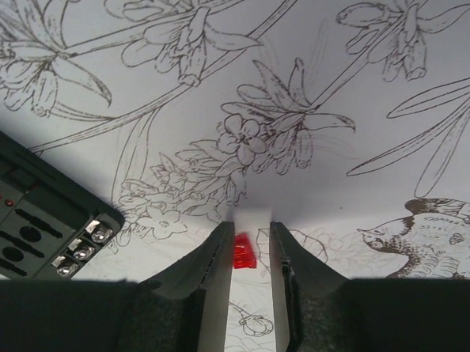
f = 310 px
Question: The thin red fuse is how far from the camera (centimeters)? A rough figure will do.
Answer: 16

